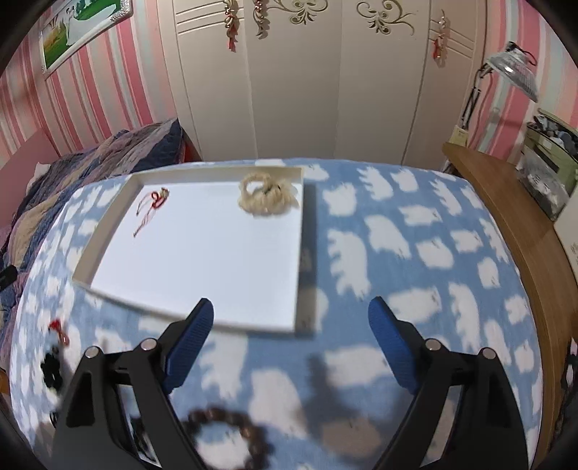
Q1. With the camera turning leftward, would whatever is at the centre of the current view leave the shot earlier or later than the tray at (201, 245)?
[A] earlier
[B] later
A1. A

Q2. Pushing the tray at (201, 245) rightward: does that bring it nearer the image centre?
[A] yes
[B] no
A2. A

